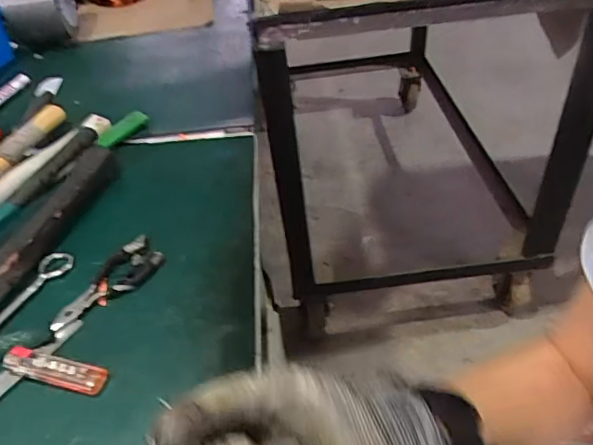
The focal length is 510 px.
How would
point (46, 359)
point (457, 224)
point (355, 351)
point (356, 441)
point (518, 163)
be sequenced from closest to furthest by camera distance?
point (356, 441), point (46, 359), point (355, 351), point (457, 224), point (518, 163)

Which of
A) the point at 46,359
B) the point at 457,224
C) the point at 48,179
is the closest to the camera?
the point at 46,359

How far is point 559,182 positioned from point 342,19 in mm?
517

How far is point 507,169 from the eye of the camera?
66.28 inches

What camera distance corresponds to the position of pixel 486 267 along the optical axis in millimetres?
1152

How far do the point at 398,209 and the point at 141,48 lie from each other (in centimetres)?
97.5

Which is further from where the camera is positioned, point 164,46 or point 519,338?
point 519,338

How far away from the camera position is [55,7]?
841 mm

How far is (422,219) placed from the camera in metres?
1.570

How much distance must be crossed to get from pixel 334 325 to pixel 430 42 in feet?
4.125

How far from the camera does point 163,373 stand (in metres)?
0.429

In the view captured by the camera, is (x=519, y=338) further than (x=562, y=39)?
Yes

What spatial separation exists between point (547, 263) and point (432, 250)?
368 mm

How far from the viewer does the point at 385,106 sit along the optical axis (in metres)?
2.117

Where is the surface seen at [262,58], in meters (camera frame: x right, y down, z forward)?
(-0.052, -0.253, 0.794)

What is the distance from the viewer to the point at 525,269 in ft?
3.760

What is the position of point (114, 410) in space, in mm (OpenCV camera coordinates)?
(-144, 149, 408)

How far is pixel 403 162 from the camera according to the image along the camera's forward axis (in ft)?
5.879

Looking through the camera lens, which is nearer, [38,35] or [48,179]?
[48,179]

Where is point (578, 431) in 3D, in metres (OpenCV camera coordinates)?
(0.199, 0.148, 0.364)

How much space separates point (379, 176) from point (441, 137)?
27.1 cm

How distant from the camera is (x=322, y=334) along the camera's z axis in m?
1.258

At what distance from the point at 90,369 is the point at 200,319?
9.9 cm
